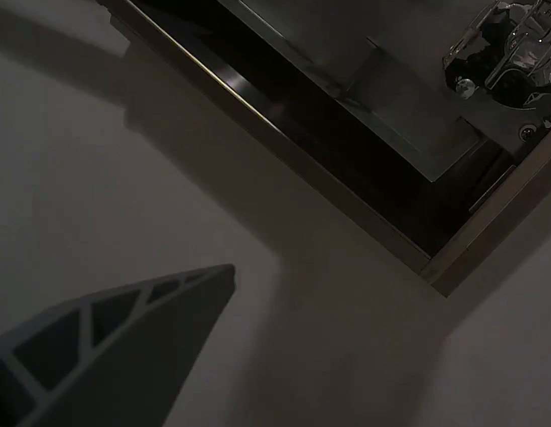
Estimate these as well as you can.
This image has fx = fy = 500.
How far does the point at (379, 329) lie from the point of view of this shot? It's about 39.3 cm away.
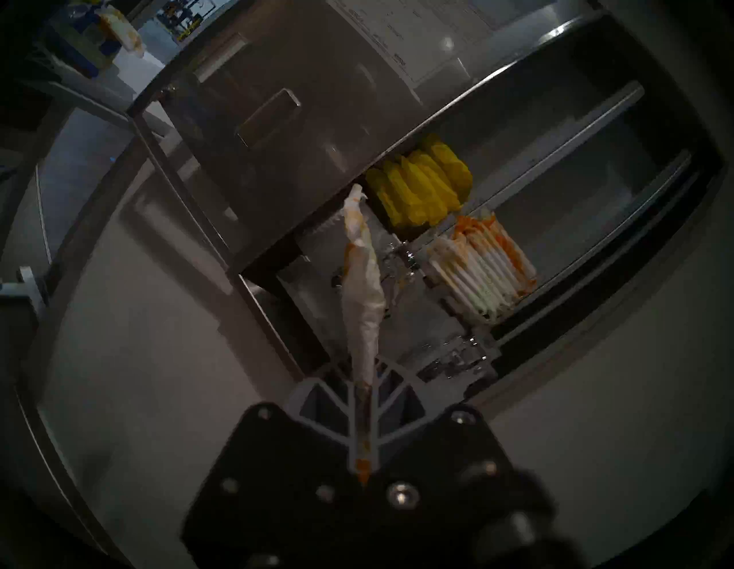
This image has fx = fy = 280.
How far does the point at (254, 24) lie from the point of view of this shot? It's about 31.0 cm away.
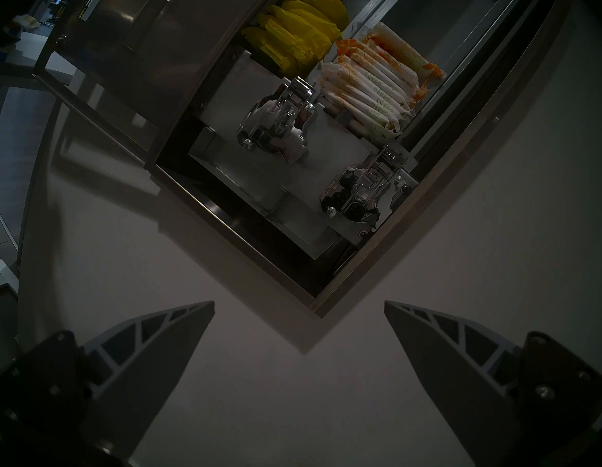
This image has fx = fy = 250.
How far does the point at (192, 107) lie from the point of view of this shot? It's about 29.4 cm away.
